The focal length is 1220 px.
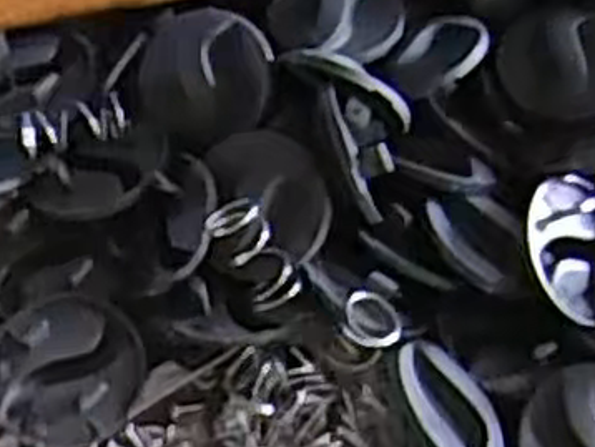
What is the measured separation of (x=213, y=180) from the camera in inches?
18.66

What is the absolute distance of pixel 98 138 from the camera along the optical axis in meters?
0.494

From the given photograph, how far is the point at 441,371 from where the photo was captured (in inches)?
17.88

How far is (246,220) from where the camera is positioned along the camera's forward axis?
0.452 metres

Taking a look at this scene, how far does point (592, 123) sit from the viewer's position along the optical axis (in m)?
0.489

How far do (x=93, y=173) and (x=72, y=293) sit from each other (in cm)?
4.9

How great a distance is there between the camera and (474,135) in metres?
0.498

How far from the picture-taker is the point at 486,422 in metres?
0.449

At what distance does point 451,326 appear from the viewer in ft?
1.590

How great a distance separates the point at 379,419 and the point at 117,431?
9.7cm

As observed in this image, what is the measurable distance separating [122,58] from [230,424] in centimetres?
16.2

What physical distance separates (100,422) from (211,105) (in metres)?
0.133

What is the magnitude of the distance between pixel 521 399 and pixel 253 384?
100mm

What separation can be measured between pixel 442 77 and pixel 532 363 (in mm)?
120

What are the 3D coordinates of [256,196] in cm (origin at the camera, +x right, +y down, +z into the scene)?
(-1.5, -1.0, 46.2)

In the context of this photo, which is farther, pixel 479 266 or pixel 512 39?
pixel 512 39

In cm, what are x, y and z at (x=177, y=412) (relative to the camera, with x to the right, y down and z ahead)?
(-4.5, 7.1, 46.8)

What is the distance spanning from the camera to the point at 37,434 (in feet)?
1.491

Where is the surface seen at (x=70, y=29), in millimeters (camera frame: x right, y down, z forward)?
(-97, -83, 518)

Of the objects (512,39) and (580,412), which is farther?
(512,39)
